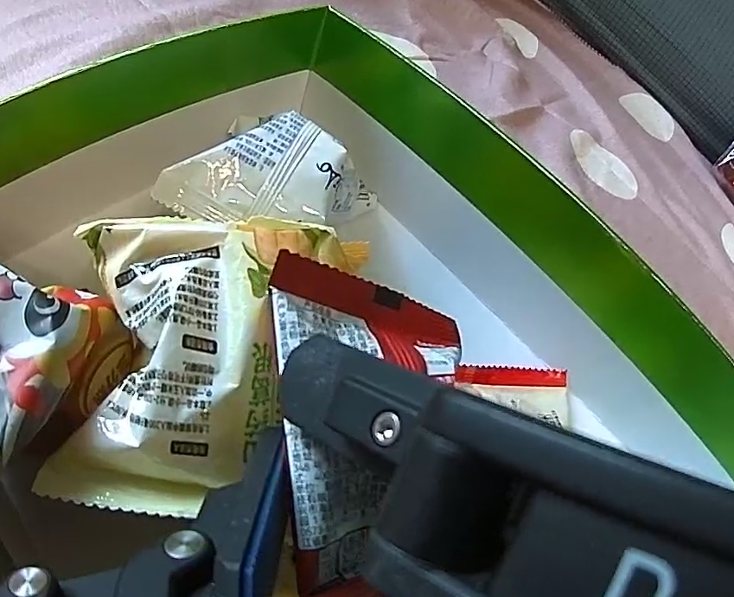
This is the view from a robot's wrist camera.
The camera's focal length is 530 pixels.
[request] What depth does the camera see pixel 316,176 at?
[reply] about 18.1 centimetres
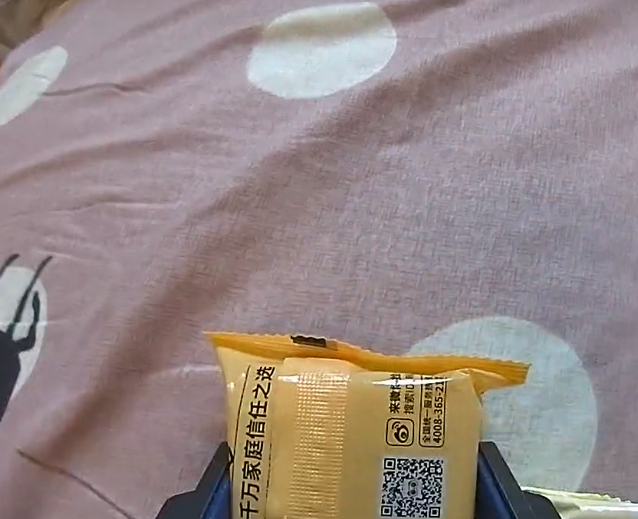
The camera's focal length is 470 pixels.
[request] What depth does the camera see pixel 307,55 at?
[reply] about 20.1 centimetres
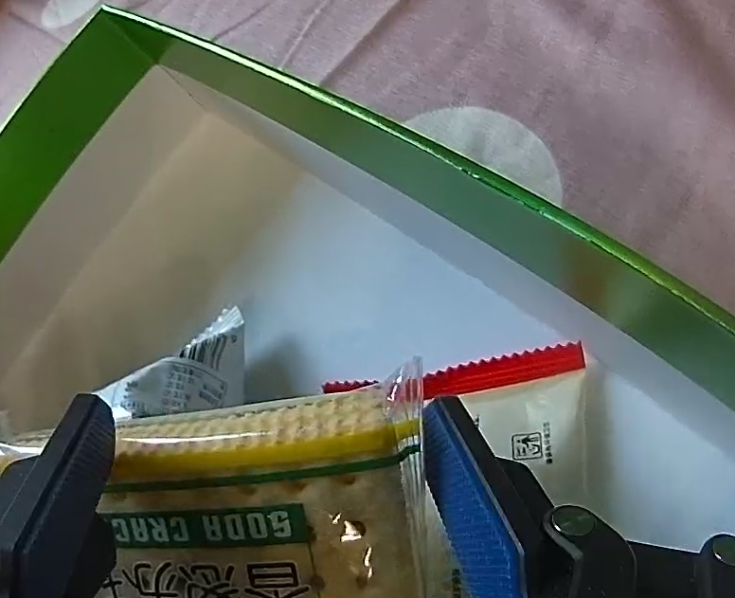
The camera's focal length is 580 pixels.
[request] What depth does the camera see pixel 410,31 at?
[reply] about 21.7 centimetres
